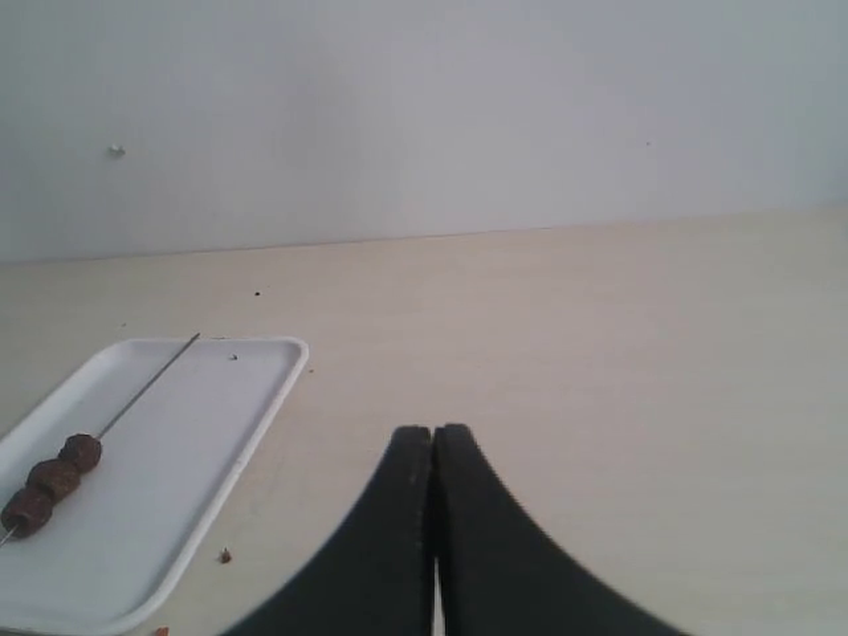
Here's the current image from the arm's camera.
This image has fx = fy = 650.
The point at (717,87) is 0.129 m above the table.
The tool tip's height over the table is 0.197 m.
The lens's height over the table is 0.285 m.
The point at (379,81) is 0.161 m above the table.
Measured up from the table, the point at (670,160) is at 0.063 m.
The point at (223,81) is 0.173 m above the table.
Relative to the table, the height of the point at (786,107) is 0.105 m.
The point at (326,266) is 0.000 m above the table.
